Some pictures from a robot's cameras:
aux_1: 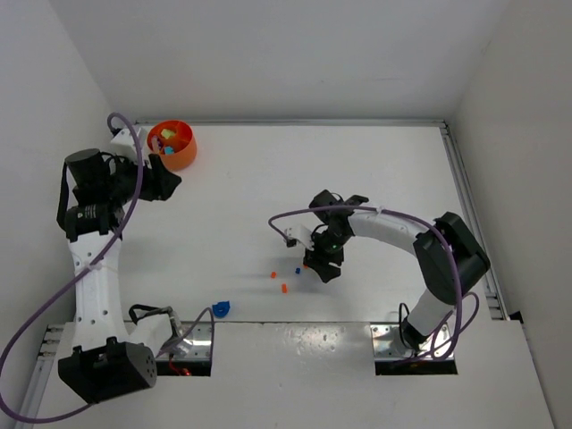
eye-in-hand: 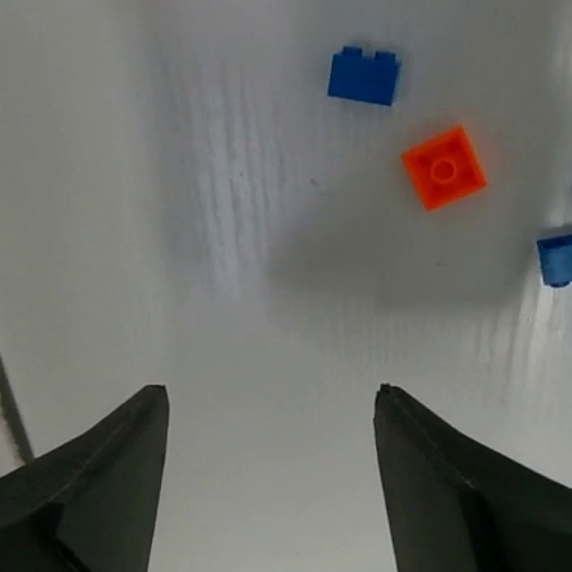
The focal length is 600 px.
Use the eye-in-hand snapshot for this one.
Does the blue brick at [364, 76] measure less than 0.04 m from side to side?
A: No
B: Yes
B: Yes

